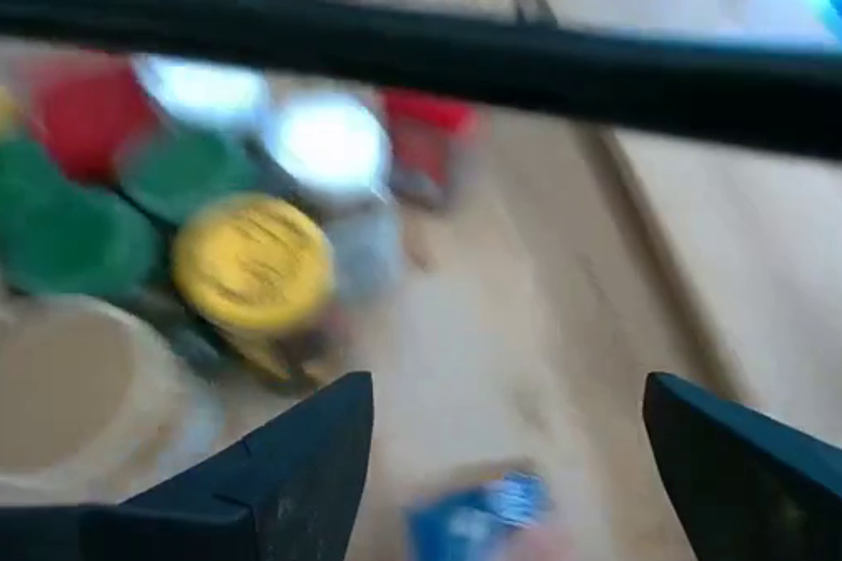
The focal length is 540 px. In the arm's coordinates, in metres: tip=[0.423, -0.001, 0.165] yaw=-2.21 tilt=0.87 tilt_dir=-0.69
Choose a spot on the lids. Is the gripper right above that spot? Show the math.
Lids: at (260, 263)
Where the gripper would land: (472, 492)
Gap right in the picture: about -0.077 m
Gap up in the picture: about 0.066 m
Picture right, in the arm's axes = (cos(yaw), sin(yaw)) = (cos(-2.21), sin(-2.21)) = (-0.597, -0.803)
Picture up, in the arm's axes = (-sin(yaw), cos(yaw)) = (0.803, -0.597)
Move = gap right * picture right + gap up * picture up = -0.077 * (-0.597, -0.803) + 0.066 * (0.803, -0.597) = (0.099, 0.022) m
New position = tip + move = (0.423, -0.001) + (0.099, 0.022) = (0.522, 0.021) m
Length of the move = sqrt(0.099^2 + 0.022^2) = 0.101 m
Lined up (within 0.02 m)? 0.101 >= 0.02, so no
